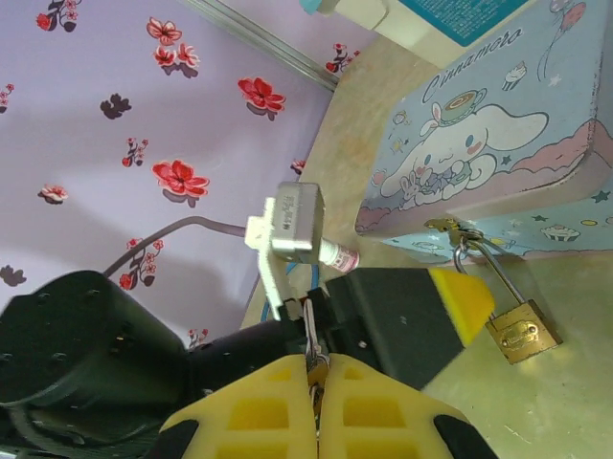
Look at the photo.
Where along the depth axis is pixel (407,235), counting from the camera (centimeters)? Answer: 25.0 cm
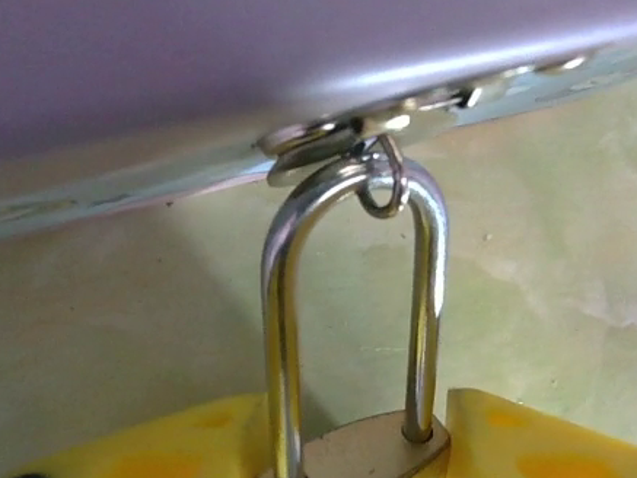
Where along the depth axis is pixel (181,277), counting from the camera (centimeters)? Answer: 9.7 cm
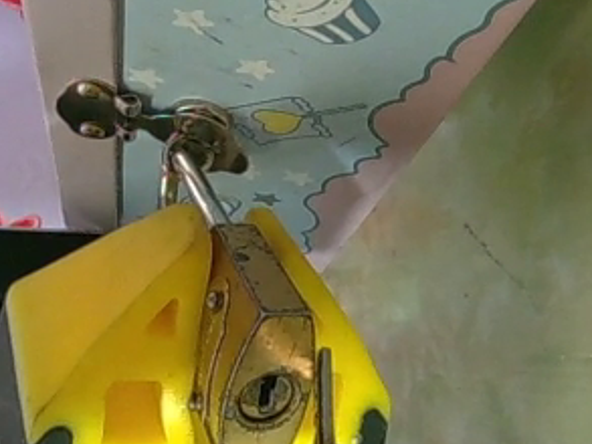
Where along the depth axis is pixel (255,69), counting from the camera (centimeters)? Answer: 13.5 cm
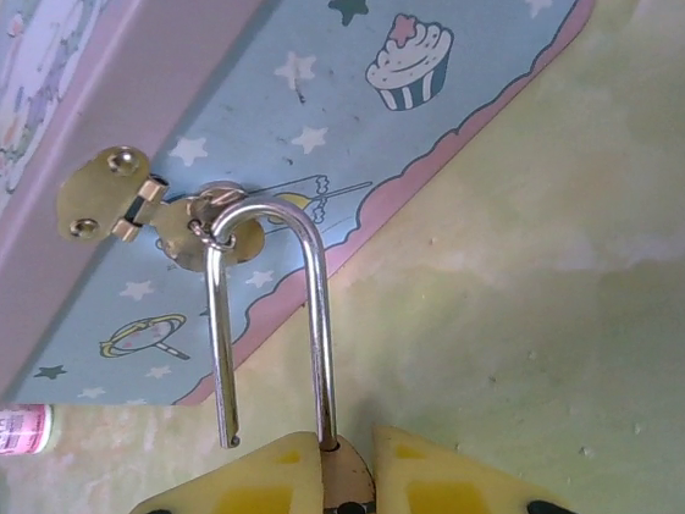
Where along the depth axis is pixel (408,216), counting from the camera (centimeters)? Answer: 11.9 cm
